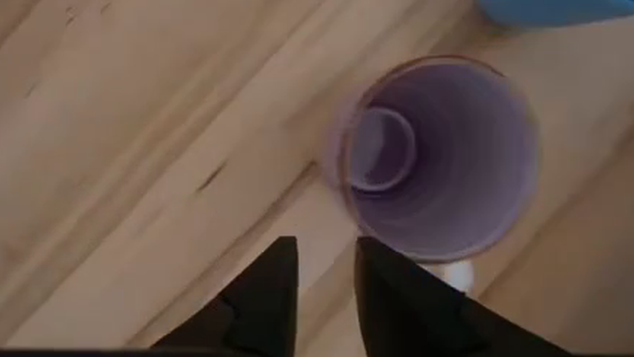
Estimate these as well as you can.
What is the distance between the camera and the spot at pixel column 292, row 223? I need it in centimetres. No need to be exact.
=> about 29cm
How far is the spot at pixel column 582, row 328 from me, looking through this camera? I need it in centimetres. No need to be exact.
=> about 34cm
what is distance of the spot at pixel column 248, row 91 to the camera
I need it in centimetres. No need to be exact.
=> about 28cm
which is deeper the spot at pixel column 80, row 75 or the spot at pixel column 531, row 274
=> the spot at pixel column 531, row 274
From where this photo was taken, how far away is the spot at pixel column 284, row 123? I need it in centimetres. No need to be exact.
=> about 29cm
Find the distance between the spot at pixel column 433, row 182 and the camera. I need it in centimetres. No need to be exact.
=> about 27cm
How much is the distance from the spot at pixel column 248, row 91 to the spot at pixel column 292, row 223? I need it in centimetres. No need to be exact.
=> about 9cm
